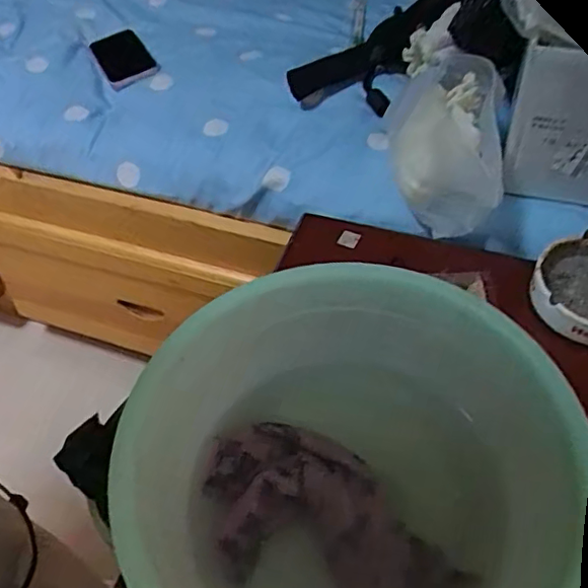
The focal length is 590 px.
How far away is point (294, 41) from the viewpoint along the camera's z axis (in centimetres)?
85.5

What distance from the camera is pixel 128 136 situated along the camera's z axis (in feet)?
2.485

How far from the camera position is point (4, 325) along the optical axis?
1.066 metres

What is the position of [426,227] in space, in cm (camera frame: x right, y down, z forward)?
(12.9, -6.5, 58.1)

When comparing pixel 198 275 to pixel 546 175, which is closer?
pixel 546 175

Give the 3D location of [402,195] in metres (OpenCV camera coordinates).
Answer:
(0.105, -0.095, 0.573)

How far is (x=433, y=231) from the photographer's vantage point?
579 millimetres

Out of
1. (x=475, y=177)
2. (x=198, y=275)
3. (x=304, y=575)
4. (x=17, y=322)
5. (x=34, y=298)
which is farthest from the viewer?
(x=17, y=322)

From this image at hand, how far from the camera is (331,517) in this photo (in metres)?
0.379

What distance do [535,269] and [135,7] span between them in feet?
2.419

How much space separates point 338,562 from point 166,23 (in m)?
0.785

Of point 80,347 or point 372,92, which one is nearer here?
point 372,92

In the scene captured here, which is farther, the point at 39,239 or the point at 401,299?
the point at 39,239

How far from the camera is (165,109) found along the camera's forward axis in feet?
2.517

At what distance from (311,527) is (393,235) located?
292mm

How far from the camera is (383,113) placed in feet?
2.273

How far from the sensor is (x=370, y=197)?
1.971 ft

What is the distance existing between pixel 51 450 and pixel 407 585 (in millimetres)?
769

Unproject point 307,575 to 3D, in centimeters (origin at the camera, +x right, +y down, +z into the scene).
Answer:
(0.8, 17.1, 36.2)

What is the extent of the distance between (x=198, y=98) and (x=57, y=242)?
289mm

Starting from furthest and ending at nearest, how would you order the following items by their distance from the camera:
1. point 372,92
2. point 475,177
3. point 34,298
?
point 34,298 > point 372,92 > point 475,177

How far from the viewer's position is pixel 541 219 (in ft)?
1.992

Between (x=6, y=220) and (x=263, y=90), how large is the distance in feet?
1.374
